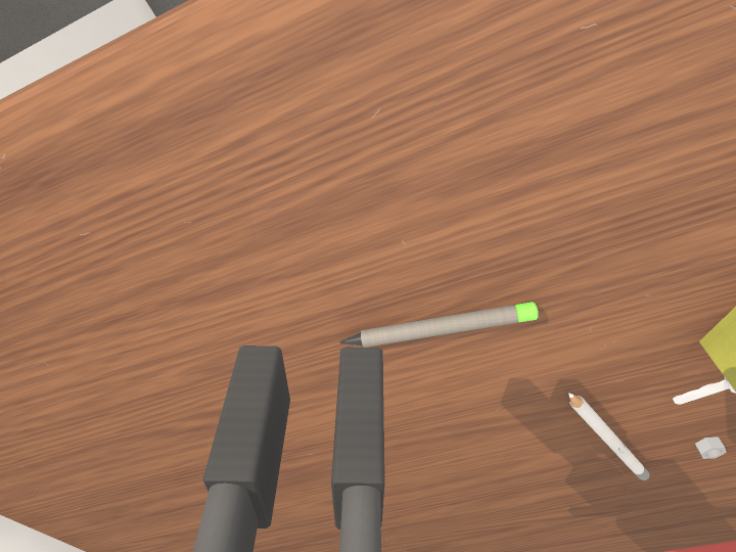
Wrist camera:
The nut near <710, 448> and the key near <703, 392> are 72 millimetres apart.
Between the pen near <445, 325> and the nut near <710, 448>, the one more in the foreground is the pen.
Of the key near <703, 392> and pixel <140, 308>, the shallower in depth is pixel <140, 308>.
